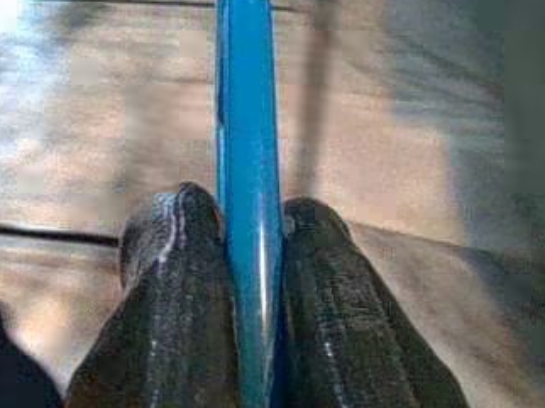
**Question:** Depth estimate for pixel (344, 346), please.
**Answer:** I'd estimate 2.6 in.

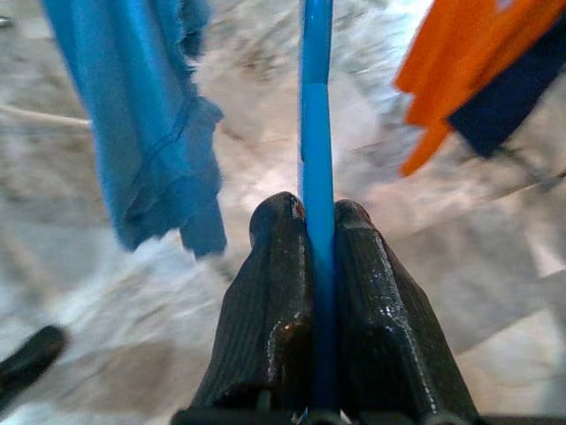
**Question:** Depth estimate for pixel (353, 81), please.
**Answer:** I'd estimate 44.3 in.

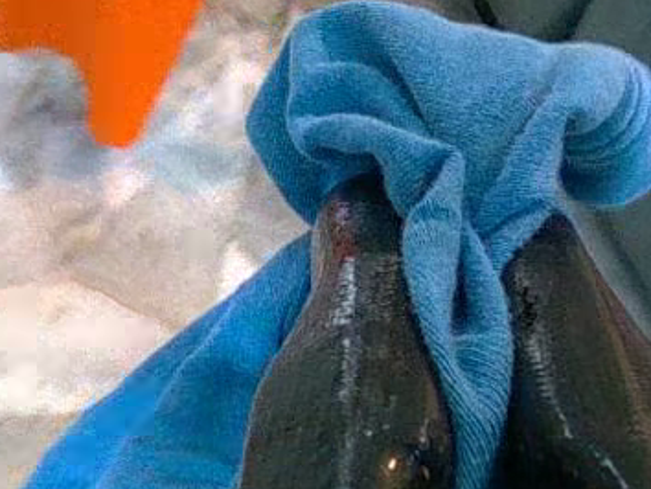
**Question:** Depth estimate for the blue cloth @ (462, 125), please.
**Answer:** I'd estimate 3.2 in.

